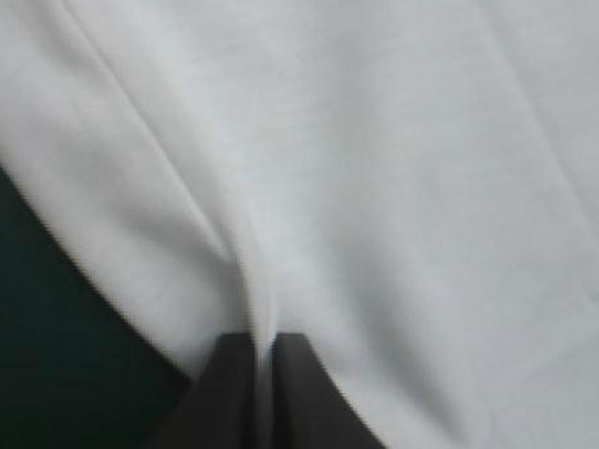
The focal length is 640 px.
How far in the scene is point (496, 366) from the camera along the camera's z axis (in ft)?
0.454

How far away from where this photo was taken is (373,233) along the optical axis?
12.5 centimetres

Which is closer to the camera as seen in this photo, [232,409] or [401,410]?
[232,409]

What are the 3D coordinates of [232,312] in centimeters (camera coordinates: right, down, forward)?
(-1.2, 1.6, 11.7)

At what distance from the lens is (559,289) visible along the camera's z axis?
14.4cm

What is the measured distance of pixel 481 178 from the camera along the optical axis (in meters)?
0.136

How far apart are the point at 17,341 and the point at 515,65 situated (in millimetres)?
110

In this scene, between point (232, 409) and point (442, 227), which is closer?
point (232, 409)

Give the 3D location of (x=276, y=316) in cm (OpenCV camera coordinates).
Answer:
(-0.4, 1.7, 12.0)

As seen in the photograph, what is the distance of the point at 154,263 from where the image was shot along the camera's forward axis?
0.111 meters

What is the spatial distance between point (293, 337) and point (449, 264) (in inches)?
1.52

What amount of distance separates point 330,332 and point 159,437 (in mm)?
50

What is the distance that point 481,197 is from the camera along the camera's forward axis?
136 millimetres

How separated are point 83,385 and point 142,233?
0.091 ft

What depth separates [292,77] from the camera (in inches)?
4.74

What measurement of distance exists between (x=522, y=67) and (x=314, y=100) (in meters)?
0.048

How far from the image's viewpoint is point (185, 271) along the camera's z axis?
0.113 meters

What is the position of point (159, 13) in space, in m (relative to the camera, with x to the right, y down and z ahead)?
(-0.024, -0.037, 0.111)

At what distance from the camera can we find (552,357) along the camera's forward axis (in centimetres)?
14.3
